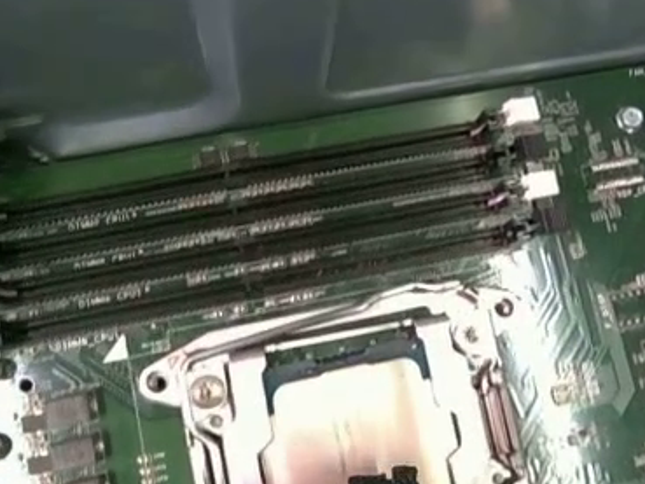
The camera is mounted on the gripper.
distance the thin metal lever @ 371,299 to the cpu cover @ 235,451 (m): 0.052
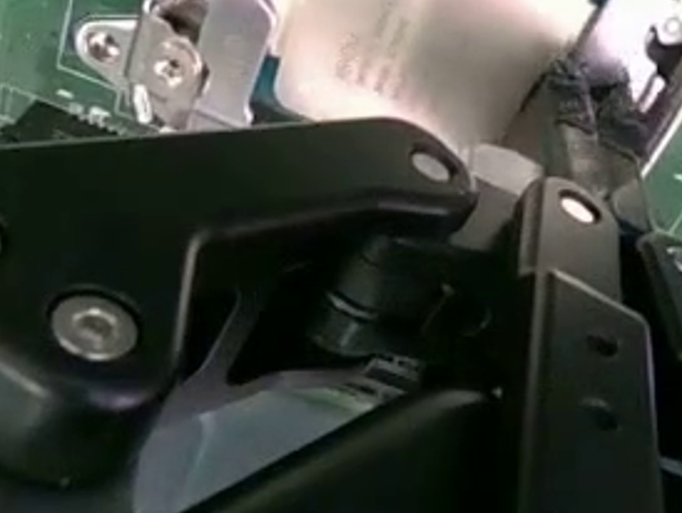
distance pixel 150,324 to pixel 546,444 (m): 0.031
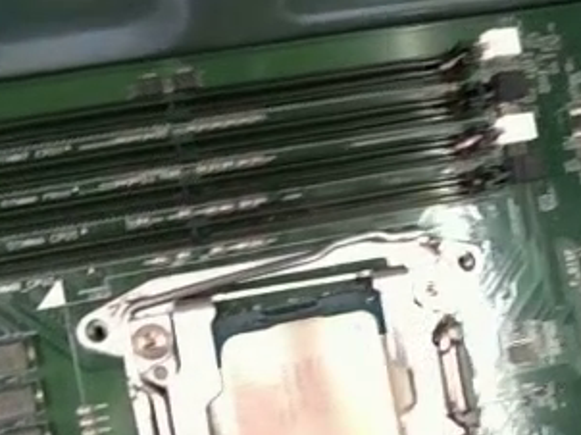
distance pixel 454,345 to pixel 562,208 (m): 0.048
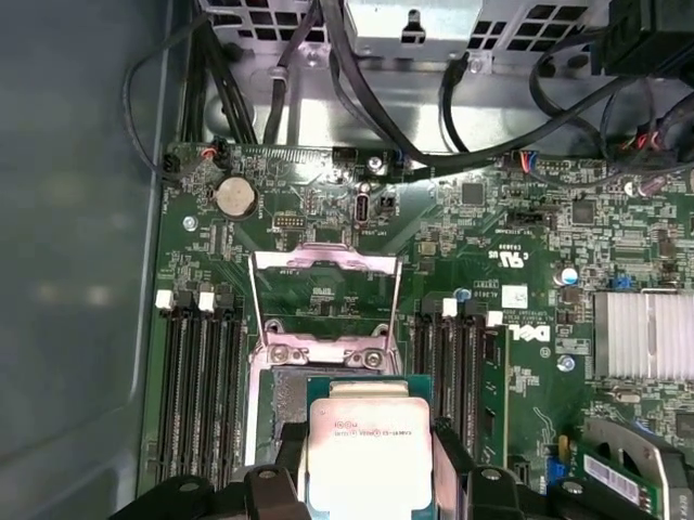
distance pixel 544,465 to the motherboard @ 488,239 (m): 0.115
